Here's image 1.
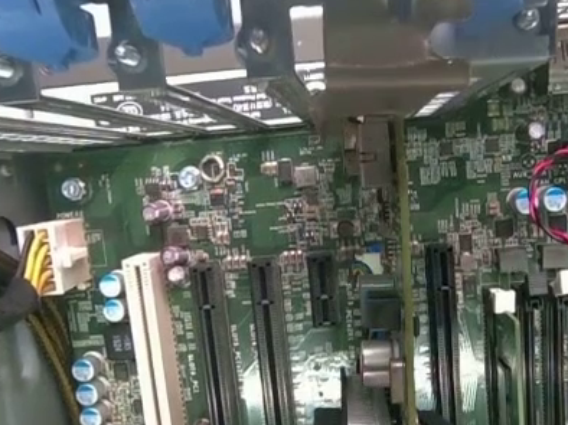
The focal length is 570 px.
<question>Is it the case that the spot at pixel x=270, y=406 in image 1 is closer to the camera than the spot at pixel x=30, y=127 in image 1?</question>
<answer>no</answer>
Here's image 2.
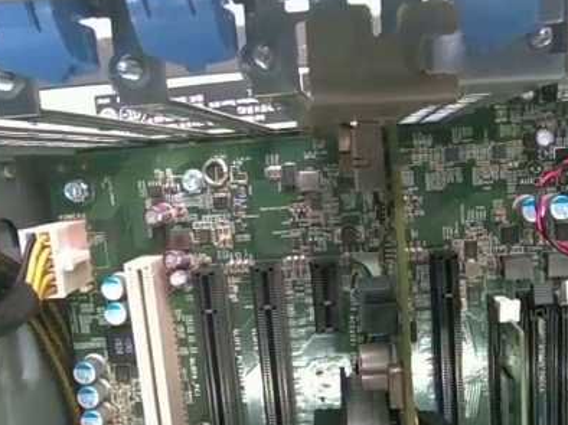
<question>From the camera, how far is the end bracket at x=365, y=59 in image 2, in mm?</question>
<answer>85</answer>
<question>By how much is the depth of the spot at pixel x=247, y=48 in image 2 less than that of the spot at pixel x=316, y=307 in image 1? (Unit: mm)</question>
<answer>107</answer>
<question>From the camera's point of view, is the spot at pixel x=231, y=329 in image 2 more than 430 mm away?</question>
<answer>no</answer>
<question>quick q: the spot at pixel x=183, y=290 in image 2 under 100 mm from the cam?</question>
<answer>no</answer>
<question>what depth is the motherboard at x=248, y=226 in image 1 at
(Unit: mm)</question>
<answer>203</answer>
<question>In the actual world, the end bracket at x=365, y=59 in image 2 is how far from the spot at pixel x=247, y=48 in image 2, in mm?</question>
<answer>18</answer>
